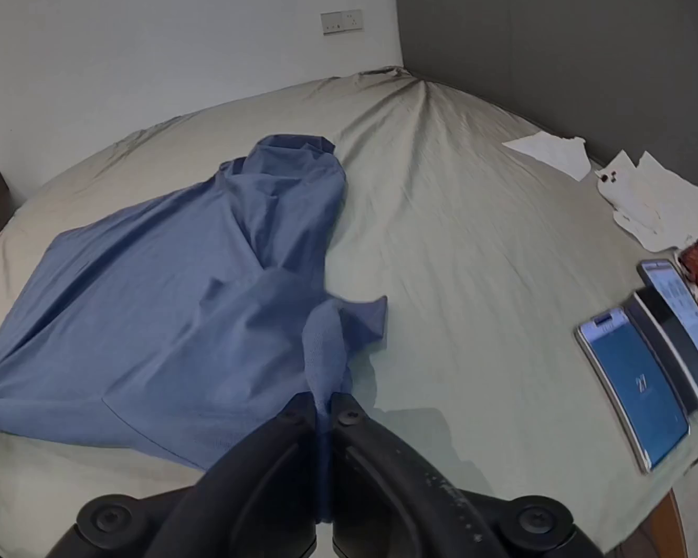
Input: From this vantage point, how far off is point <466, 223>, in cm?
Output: about 33.8 cm
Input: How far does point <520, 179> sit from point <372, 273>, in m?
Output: about 0.299 m
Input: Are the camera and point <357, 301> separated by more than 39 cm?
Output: no
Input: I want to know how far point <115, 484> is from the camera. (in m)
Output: about 0.161 m
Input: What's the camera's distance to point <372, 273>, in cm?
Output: about 30.1 cm
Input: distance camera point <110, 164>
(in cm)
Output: about 77.5 cm
